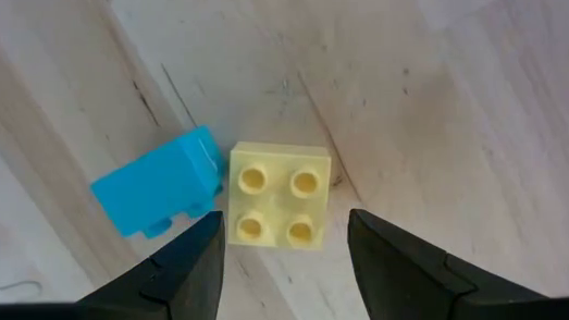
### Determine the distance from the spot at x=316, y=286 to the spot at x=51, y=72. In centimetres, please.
12.9

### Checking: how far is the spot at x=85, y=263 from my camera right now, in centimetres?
14.1

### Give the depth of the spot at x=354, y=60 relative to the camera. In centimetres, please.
12.3

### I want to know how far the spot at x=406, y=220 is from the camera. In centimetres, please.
13.4

